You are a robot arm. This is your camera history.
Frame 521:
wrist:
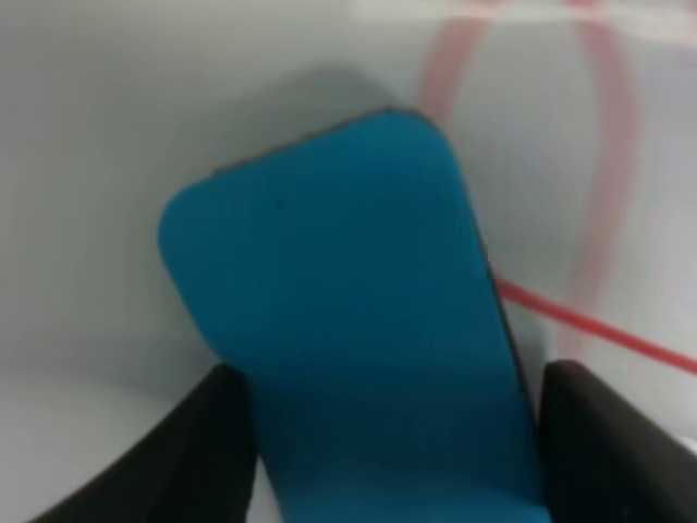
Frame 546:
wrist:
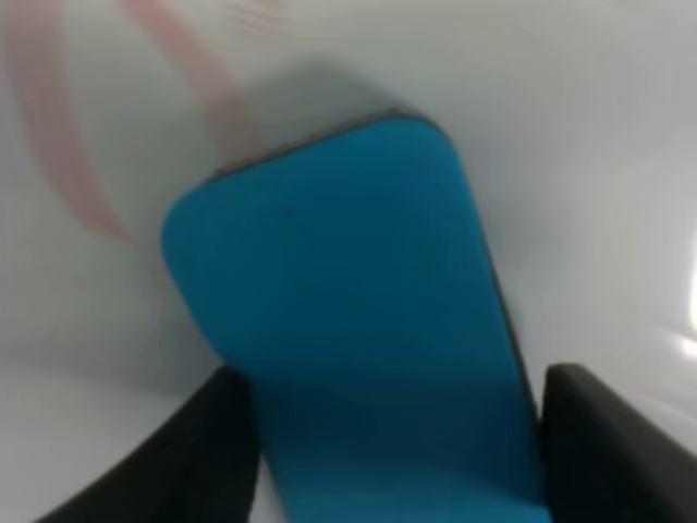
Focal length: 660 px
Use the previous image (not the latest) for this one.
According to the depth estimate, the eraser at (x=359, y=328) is 10.5 centimetres from the camera.
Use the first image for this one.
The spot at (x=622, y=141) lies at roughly 10.9 centimetres from the camera.
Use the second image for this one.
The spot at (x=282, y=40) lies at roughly 10.5 centimetres from the camera.
